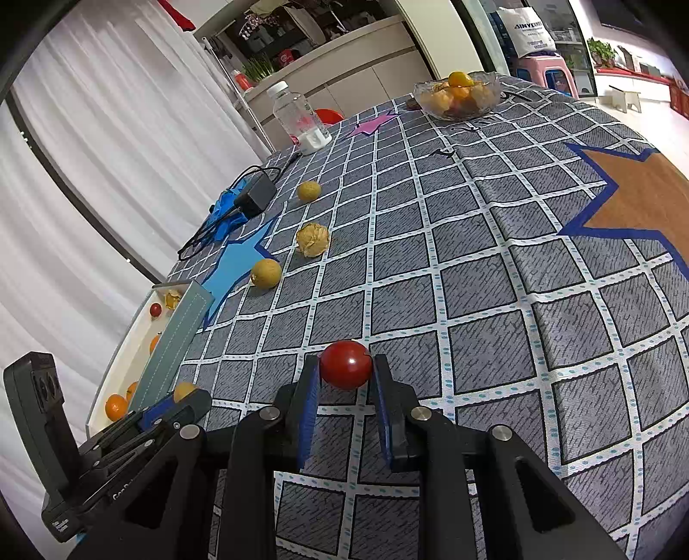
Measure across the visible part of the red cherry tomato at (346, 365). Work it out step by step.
Physical size ≈ 2.2 cm
Edge pixels: (346, 340), (346, 390)
Size in the image = 390 − 340 = 50 px
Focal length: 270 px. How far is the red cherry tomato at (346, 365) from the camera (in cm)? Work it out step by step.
Depth = focal length × physical size / size in the image = 270 × 2.2 / 50 = 11.9 cm
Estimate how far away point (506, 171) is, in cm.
16.7
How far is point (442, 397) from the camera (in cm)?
10.4
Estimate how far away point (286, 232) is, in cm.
27.8
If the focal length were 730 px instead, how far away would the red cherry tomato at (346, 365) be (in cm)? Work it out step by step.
Depth = focal length × physical size / size in the image = 730 × 2.2 / 50 = 32.1 cm
